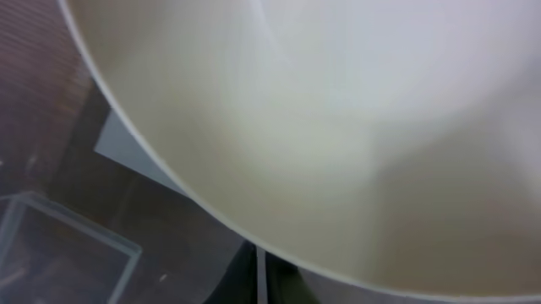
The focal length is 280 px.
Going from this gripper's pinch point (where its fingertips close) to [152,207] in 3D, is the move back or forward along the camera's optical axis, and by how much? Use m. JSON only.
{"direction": "forward", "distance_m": 0.046}

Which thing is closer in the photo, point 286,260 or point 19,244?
point 286,260

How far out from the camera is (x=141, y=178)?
5.45 inches

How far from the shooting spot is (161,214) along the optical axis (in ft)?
0.462

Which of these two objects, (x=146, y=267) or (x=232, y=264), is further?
(x=146, y=267)

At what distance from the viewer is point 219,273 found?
0.476ft

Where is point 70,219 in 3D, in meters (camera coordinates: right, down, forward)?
(-0.103, 0.036, 0.142)

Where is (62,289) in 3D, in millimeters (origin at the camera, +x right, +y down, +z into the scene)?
(-111, 75, 147)

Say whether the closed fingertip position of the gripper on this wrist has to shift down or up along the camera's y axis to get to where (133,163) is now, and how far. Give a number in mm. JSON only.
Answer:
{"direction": "up", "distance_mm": 29}

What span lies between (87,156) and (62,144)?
0.045ft

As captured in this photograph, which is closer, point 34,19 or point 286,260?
point 286,260

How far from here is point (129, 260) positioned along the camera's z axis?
0.144 m

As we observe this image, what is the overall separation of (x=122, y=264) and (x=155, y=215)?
34 millimetres

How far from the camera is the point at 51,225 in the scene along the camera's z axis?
14.2 centimetres

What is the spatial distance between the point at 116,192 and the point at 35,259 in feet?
0.195

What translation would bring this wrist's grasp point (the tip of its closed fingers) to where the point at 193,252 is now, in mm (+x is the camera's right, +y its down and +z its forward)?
(-39, 18, 49)

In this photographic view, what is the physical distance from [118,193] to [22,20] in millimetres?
93

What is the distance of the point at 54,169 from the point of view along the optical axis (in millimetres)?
138

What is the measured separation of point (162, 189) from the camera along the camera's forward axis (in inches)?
5.48

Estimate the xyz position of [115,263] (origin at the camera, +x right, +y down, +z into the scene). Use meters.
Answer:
(-0.081, 0.060, 0.145)

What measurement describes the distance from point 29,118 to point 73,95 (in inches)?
1.01

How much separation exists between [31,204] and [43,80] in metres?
0.064

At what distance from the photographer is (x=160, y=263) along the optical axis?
14.5 centimetres

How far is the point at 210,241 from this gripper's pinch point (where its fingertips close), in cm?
5.8

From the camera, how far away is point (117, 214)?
141 mm
